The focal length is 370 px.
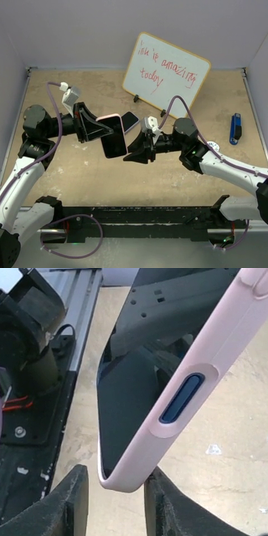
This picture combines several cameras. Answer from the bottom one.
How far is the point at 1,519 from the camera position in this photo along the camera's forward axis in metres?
0.37

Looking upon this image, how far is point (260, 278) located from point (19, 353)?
0.36m

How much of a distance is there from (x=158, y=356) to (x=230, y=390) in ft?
1.24

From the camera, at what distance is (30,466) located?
16.15 inches

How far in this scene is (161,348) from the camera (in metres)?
0.11

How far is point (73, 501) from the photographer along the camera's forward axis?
0.10 m

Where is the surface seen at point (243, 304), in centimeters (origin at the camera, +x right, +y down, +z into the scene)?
(2.2, -2.0, 7.7)

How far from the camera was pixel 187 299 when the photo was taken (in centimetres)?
10.1

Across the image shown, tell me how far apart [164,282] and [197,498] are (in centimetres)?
29.5

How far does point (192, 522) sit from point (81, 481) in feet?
0.15

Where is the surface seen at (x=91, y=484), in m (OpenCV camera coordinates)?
(-0.047, 0.091, 0.395)

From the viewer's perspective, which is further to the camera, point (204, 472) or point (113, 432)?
point (204, 472)

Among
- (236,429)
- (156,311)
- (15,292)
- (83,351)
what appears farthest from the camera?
(83,351)

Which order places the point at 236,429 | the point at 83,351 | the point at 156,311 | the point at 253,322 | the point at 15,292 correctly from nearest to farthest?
the point at 253,322 → the point at 156,311 → the point at 15,292 → the point at 236,429 → the point at 83,351

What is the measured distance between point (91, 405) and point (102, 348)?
0.11 metres

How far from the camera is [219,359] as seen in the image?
0.283 feet

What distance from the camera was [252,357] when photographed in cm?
50.5

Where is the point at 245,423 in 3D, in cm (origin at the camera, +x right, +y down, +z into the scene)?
(13.1, 2.6, 43.4)

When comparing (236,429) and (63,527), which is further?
(236,429)

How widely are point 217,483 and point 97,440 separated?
0.15m

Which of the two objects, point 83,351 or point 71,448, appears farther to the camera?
point 83,351

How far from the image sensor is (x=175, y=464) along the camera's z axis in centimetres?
40.3

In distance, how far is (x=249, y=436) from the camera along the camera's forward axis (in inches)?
16.54
